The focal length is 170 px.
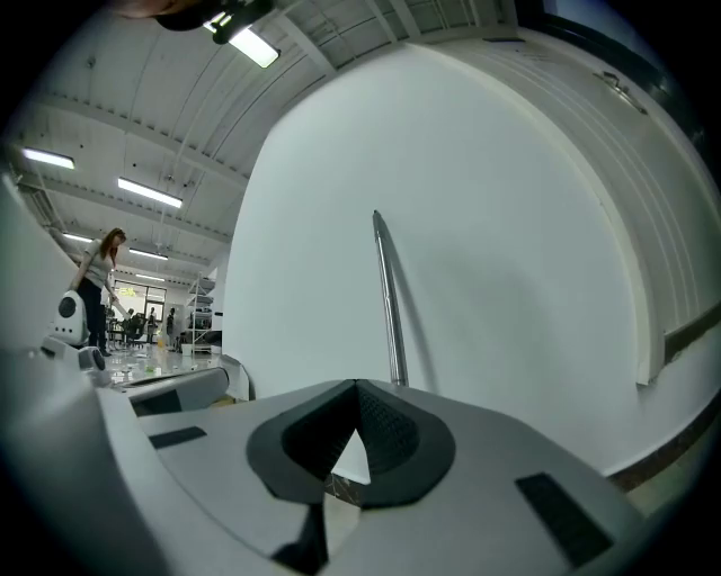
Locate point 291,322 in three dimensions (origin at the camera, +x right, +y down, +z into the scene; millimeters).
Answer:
(-192, 89, 463)

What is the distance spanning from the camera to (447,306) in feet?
0.886

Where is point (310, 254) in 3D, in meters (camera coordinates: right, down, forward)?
(-0.136, -0.103, 0.462)

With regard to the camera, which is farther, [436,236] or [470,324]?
[436,236]

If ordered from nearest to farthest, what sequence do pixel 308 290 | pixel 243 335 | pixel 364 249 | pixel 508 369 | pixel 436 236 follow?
1. pixel 508 369
2. pixel 436 236
3. pixel 364 249
4. pixel 308 290
5. pixel 243 335

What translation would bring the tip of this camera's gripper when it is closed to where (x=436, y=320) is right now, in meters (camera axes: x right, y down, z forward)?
(0.141, -0.003, 0.170)

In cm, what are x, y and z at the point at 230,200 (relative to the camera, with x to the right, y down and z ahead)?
(-253.0, -179.0, 265.7)

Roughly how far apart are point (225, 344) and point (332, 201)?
2.781ft

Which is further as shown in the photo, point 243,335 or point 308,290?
point 243,335

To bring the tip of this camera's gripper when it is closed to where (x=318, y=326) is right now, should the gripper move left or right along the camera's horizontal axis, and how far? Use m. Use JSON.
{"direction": "left", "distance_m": 0.092}

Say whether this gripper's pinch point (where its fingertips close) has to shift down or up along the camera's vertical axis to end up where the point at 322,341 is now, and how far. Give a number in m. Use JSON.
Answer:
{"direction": "down", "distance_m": 0.068}

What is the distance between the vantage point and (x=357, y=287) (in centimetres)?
36.7

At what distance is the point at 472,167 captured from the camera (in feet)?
0.904

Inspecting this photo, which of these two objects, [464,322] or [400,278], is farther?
[400,278]

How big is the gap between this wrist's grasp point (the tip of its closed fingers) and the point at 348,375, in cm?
27.1

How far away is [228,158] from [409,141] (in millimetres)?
3047

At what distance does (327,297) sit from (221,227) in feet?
15.397

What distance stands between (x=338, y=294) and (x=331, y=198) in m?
0.293

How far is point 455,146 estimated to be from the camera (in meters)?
0.299

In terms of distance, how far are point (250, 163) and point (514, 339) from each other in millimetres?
3364

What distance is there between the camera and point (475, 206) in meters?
0.267

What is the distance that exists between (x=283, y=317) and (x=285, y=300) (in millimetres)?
51

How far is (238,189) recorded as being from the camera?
244.1cm

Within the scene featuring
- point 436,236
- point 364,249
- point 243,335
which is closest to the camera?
point 436,236

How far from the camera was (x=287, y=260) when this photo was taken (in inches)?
20.30

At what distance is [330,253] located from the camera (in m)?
0.423

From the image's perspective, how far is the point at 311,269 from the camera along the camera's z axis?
17.71 inches
